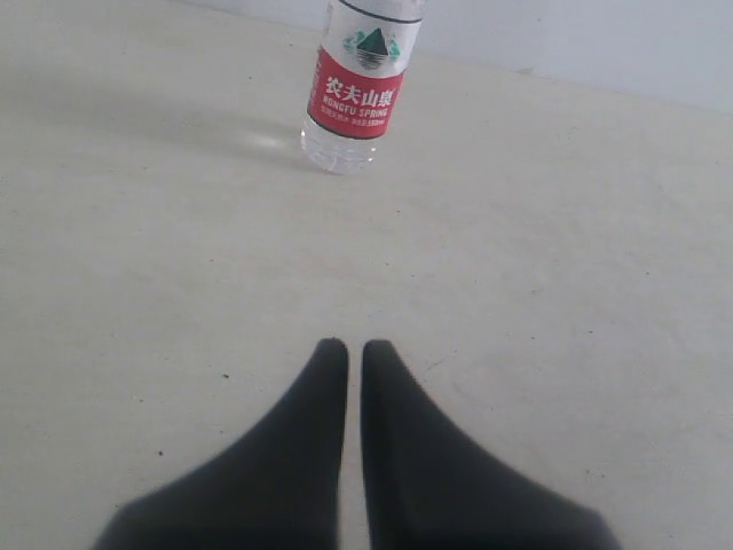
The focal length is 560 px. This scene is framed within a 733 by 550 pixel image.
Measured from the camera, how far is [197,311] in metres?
0.313

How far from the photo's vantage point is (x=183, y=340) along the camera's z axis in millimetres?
297

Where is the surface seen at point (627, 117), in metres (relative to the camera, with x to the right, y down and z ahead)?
(0.321, -0.162, 0.696)

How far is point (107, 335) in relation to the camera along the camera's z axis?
0.288 m

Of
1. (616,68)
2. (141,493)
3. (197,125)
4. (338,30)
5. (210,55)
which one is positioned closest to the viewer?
(141,493)

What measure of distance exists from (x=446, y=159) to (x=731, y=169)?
15.12 inches

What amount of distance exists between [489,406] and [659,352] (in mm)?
150

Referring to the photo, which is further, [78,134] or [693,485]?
[78,134]

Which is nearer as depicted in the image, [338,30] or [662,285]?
[338,30]

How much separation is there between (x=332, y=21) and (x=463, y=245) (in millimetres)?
182

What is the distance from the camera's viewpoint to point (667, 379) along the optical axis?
370 mm

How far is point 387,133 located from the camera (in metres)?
0.516

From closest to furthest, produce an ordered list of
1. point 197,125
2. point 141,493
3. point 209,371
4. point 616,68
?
point 141,493 → point 209,371 → point 197,125 → point 616,68

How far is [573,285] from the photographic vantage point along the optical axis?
0.419 m

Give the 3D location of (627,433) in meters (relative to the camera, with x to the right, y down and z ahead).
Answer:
(0.151, 0.106, 0.328)

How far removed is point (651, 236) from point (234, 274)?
1.206 ft

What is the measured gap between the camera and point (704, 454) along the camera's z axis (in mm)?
332

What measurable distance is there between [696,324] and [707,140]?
1.278ft

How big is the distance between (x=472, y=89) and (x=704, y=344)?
14.19 inches

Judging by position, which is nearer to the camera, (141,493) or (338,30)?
(141,493)

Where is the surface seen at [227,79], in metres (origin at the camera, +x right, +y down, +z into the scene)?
(-0.124, -0.154, 0.513)

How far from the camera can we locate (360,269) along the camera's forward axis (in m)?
0.372

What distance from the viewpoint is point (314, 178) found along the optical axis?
0.436 meters
